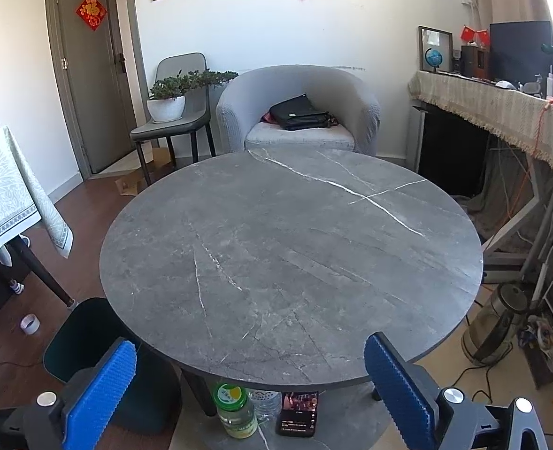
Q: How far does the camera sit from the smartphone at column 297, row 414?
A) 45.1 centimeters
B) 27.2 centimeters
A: A)
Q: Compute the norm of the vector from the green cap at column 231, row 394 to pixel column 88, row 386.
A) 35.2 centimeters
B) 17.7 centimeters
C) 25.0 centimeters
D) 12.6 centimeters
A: A)
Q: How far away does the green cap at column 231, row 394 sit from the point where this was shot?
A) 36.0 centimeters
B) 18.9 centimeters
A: A)
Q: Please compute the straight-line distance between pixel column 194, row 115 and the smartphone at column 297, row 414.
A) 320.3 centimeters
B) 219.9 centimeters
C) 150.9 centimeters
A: C)
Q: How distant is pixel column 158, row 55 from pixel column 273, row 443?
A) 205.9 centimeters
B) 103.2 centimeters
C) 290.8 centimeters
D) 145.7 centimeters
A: A)
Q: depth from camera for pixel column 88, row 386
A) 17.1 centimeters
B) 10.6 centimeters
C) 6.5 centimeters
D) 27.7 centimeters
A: C)
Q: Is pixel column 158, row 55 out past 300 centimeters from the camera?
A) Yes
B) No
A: B)
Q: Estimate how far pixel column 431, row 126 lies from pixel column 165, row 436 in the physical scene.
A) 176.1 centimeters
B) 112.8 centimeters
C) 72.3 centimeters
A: A)
